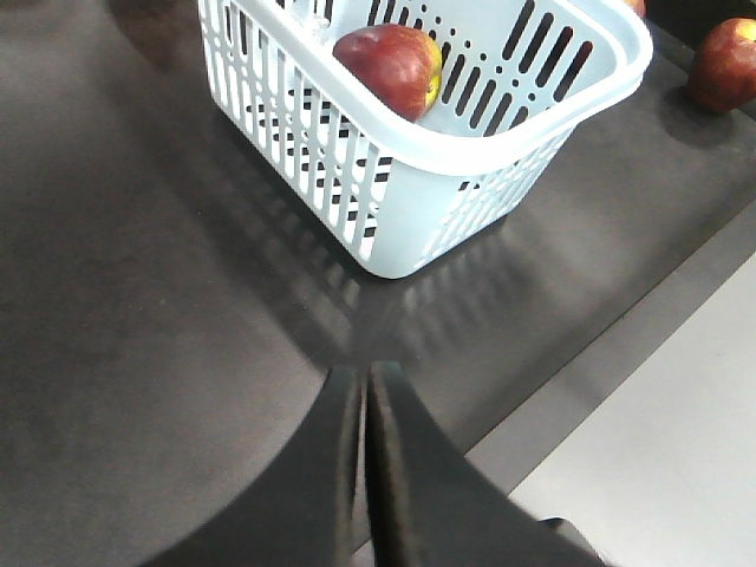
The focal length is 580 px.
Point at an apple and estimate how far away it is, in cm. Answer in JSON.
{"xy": [395, 59], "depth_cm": 41.1}
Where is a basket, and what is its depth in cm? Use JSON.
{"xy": [399, 189], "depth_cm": 30.5}
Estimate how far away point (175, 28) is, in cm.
51.1
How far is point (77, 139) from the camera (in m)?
0.419
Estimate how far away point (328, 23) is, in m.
0.512
